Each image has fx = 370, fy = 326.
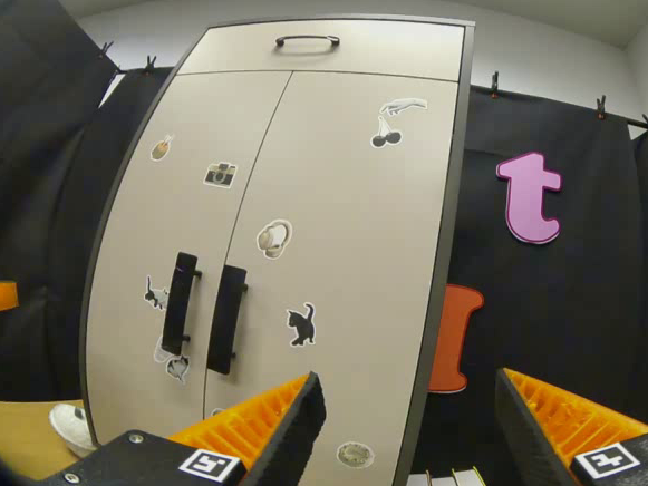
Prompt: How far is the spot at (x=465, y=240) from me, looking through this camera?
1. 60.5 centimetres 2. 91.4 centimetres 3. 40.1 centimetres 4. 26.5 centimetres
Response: 2

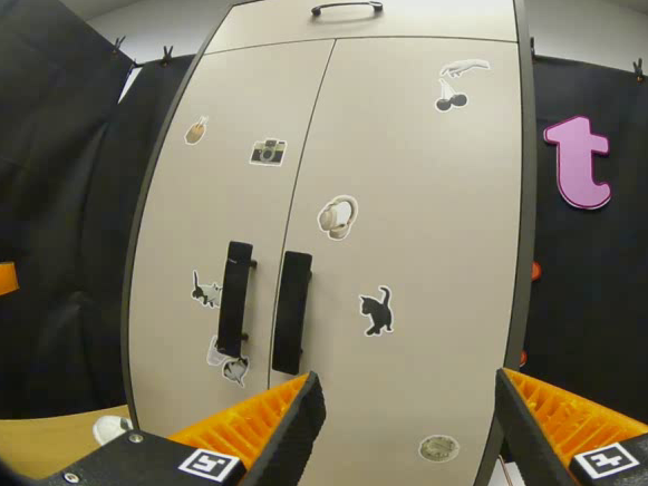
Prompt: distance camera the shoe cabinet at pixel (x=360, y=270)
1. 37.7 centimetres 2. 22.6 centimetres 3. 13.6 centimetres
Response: 1

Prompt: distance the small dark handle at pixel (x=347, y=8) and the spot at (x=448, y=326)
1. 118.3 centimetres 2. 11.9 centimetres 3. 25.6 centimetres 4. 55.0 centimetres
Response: 4

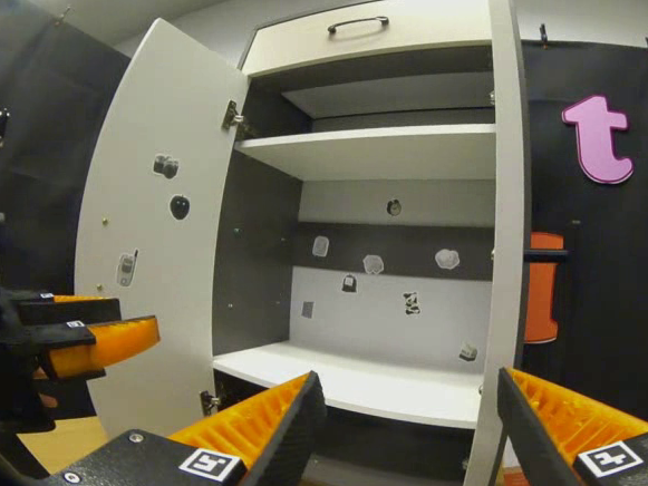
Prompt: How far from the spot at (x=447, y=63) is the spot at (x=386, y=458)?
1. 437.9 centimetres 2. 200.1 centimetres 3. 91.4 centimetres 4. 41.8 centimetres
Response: 3

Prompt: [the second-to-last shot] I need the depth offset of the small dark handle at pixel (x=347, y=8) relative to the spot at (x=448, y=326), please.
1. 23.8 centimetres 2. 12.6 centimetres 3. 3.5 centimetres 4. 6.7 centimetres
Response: 2

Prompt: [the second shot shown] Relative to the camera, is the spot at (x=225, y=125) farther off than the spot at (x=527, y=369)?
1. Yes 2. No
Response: 2

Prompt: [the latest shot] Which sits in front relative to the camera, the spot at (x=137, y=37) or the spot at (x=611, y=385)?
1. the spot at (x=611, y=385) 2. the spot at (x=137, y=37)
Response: 1

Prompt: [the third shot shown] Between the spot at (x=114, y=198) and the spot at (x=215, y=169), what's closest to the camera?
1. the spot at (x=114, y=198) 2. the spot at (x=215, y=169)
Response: 1

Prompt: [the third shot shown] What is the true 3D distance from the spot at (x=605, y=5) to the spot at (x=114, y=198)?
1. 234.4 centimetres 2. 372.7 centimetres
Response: 1

